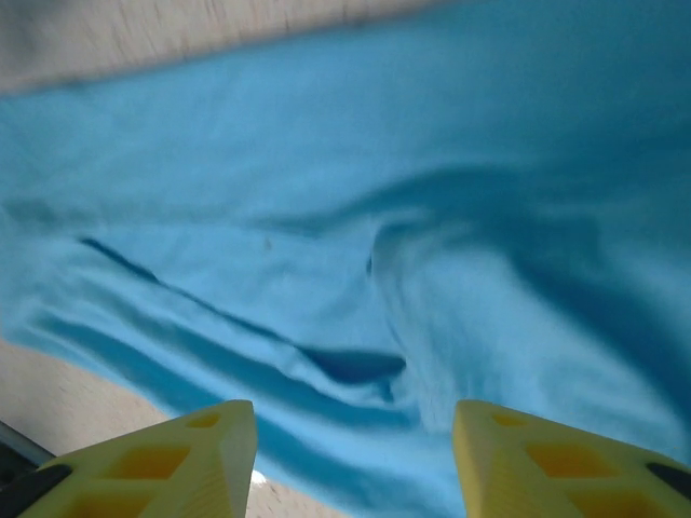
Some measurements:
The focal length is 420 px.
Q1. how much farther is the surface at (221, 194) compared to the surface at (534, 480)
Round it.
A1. about 16 centimetres

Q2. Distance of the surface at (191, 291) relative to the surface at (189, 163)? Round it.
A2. about 8 centimetres

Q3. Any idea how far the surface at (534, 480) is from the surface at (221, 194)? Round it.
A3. about 20 centimetres

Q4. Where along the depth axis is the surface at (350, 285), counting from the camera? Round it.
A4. about 20 centimetres

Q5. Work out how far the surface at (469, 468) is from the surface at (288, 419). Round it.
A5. about 17 centimetres

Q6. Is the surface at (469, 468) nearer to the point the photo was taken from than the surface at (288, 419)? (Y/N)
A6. Y

